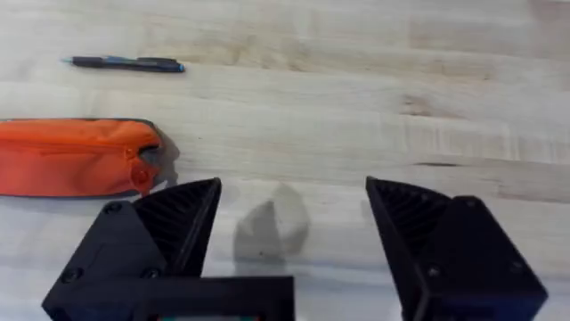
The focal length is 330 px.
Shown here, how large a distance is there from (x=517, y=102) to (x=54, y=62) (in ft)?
1.845

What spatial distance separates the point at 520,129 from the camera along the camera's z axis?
38.7cm

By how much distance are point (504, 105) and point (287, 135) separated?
0.266 metres

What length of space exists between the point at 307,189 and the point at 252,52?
7.23 inches

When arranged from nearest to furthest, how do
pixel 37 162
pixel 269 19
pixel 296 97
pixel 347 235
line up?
1. pixel 37 162
2. pixel 347 235
3. pixel 296 97
4. pixel 269 19

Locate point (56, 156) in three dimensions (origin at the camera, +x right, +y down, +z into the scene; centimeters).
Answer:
(-20.1, 0.0, 28.2)

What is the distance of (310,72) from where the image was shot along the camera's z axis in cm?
39.9

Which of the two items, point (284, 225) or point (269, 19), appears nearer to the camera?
point (284, 225)

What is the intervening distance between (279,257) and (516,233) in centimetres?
26.0

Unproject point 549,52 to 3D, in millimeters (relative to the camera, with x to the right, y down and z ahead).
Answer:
(332, -133, 416)

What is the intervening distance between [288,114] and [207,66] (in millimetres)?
116

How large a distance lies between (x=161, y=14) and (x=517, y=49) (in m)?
0.457

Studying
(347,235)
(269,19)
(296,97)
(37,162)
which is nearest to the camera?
(37,162)

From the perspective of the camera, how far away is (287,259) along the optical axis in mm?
344

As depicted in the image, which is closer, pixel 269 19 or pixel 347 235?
pixel 347 235

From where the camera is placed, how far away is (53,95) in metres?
0.382

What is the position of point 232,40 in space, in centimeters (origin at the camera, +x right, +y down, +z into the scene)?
(-7.1, -14.4, 40.8)

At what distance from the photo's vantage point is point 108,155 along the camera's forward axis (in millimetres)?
290

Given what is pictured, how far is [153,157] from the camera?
332mm

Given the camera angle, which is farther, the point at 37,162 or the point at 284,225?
the point at 284,225

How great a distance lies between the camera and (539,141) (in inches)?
15.11

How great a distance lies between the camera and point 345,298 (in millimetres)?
336

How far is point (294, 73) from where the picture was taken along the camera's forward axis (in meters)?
0.398
